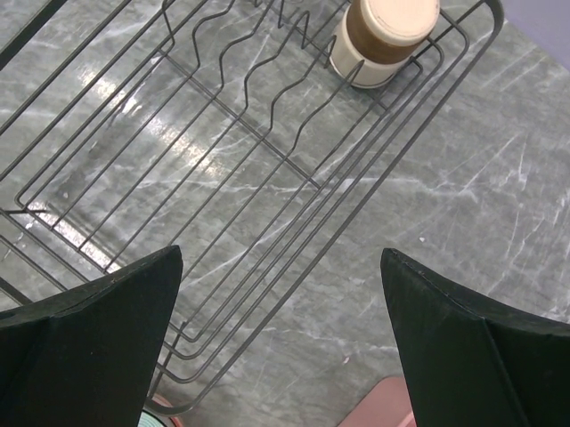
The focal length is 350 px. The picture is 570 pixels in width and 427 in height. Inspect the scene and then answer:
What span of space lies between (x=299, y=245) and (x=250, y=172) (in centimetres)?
9.2

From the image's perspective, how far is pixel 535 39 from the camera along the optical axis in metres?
0.406

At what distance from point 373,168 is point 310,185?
72 mm

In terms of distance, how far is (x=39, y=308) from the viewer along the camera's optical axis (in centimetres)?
8.2

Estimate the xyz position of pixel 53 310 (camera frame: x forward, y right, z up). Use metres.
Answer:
(0.079, -0.054, -0.023)

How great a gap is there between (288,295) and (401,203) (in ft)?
0.610

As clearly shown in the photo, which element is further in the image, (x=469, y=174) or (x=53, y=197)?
(x=469, y=174)

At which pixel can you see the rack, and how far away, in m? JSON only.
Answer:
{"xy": [223, 160], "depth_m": 0.360}

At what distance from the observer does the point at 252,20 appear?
36.9 centimetres

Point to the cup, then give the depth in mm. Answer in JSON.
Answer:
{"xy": [383, 36], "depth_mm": 277}

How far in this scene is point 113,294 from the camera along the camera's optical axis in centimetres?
9.5

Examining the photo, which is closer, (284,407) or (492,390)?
(492,390)

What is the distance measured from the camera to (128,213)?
1.140 ft

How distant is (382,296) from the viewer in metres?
0.375

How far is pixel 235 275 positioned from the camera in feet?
1.173

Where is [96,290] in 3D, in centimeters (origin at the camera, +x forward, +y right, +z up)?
(9.4, -5.3, -2.1)

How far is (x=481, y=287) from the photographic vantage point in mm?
389

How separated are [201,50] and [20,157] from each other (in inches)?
7.78

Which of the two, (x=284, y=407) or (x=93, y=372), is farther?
(x=284, y=407)
